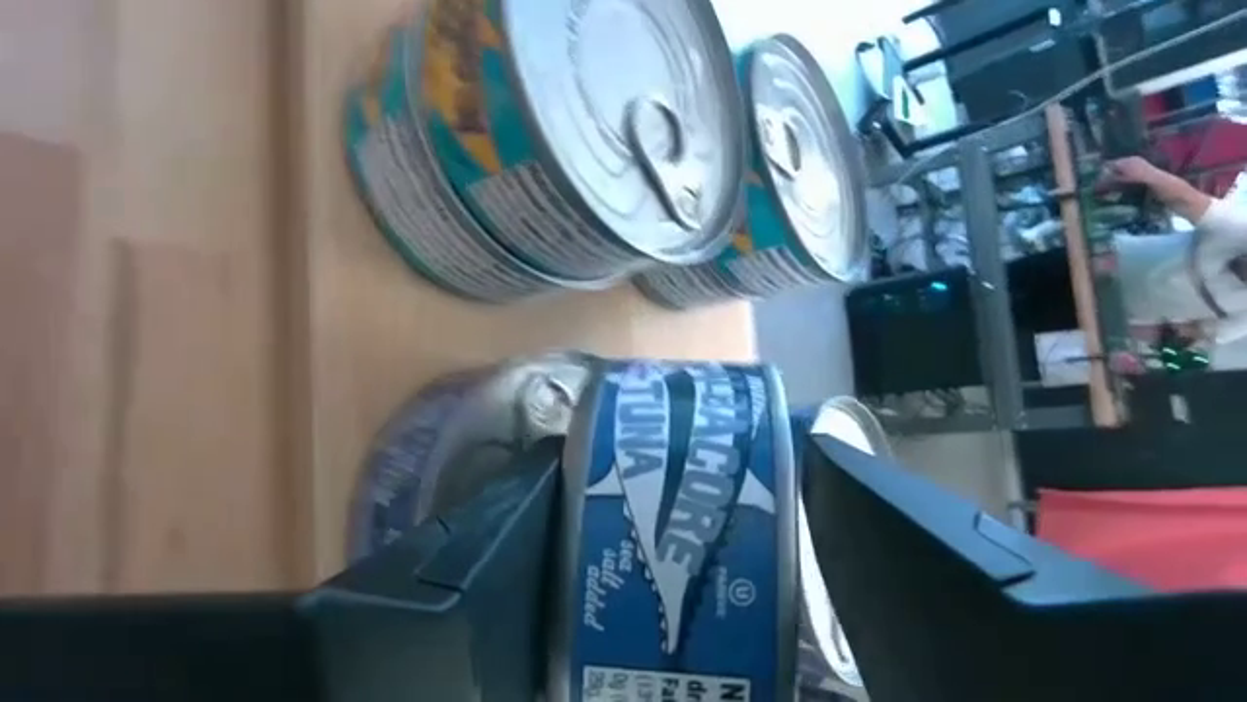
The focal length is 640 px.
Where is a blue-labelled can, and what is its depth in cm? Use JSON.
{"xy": [673, 632], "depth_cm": 8.4}
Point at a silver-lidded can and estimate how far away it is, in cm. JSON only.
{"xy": [581, 116], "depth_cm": 12.5}
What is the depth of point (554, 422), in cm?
13.0
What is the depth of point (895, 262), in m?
3.011
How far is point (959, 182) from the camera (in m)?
2.810
